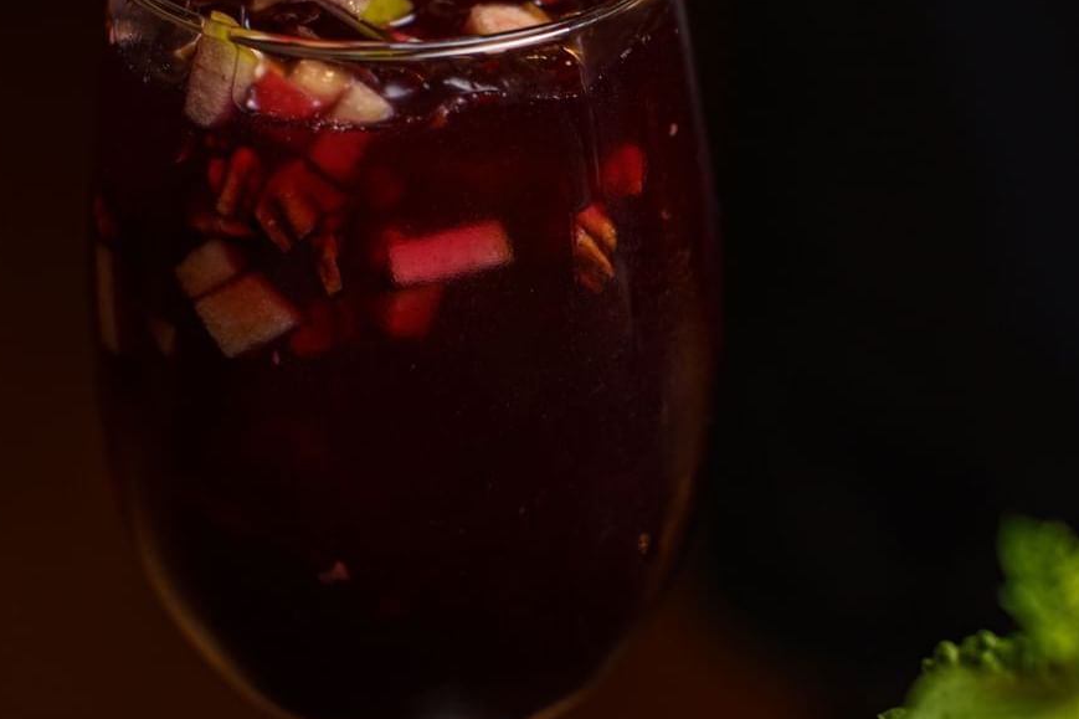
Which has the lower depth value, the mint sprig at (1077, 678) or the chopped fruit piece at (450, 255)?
mint sprig

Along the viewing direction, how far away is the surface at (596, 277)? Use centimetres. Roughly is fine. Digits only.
41

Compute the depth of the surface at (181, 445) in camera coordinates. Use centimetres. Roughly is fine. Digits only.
42

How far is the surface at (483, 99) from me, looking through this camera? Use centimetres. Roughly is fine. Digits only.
40

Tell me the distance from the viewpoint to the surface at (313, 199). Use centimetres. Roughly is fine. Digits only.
40

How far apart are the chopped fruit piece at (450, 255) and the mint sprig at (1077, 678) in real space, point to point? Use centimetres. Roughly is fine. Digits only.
11

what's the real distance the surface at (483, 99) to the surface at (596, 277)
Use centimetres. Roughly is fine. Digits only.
3

